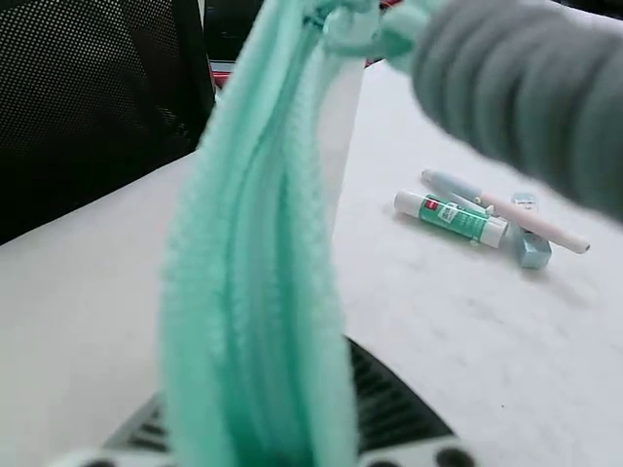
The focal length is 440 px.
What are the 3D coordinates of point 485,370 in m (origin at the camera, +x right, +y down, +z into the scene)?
(0.093, 0.072, 0.237)

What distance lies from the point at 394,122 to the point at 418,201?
105 millimetres

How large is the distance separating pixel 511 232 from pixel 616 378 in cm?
10.4

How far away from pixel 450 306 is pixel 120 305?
0.223 m

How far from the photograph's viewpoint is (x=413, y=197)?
316 mm

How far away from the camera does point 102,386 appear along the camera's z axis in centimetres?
27.2

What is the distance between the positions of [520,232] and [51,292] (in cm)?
33.7

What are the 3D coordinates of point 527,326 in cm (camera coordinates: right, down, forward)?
(12.1, 5.1, 24.8)

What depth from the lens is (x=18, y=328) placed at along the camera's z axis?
314 mm

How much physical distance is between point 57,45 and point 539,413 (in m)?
0.481

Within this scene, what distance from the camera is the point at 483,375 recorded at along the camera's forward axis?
0.235 meters

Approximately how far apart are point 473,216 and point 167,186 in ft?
0.830

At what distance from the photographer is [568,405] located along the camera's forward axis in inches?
8.62

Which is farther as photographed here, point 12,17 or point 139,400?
point 12,17

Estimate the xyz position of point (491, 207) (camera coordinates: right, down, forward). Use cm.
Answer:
(12.1, -1.9, 29.9)

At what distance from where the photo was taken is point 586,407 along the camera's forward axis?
21.7cm

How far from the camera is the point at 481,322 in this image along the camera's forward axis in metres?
0.255

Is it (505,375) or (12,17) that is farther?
(12,17)

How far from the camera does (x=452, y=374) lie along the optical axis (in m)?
0.238

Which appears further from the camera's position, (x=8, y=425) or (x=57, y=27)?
(x=57, y=27)

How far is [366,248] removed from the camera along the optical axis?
11.92 inches
